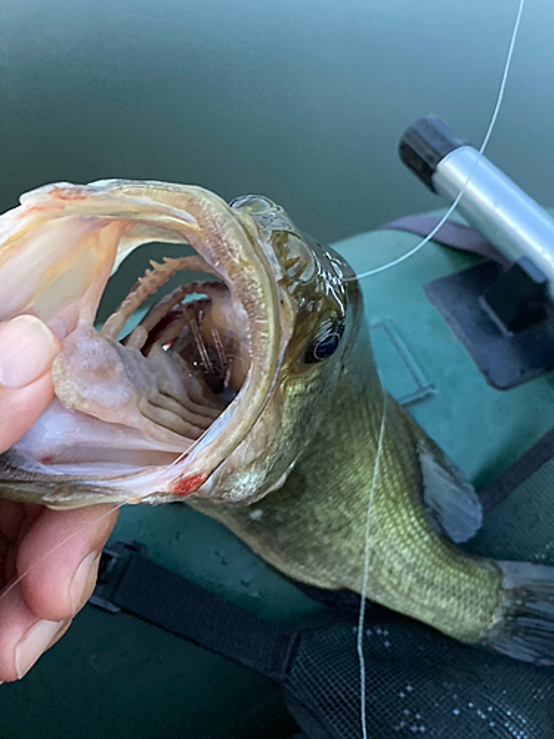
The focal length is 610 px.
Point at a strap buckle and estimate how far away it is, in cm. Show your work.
Location: (113, 572)
Edges: (99, 608), (127, 540)
Apparent size = √((127 − 99)² + (608 − 540)²) = 74 px
Actual size ≈ 3.6 cm
Depth = focal length × actual size ÷ apparent size = 610 × 3.6 ÷ 74 = 29.7 cm
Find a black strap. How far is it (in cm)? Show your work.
Location: (194, 615)
Edges: (101, 575), (288, 661)
Apparent size = √((288 − 101)² + (661 − 575)²) = 206 px
Actual size ≈ 10.0 cm
Depth = focal length × actual size ÷ apparent size = 610 × 10.0 ÷ 206 = 29.6 cm
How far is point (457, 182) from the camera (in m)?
0.36
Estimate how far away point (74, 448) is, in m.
0.21
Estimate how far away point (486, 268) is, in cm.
39.4
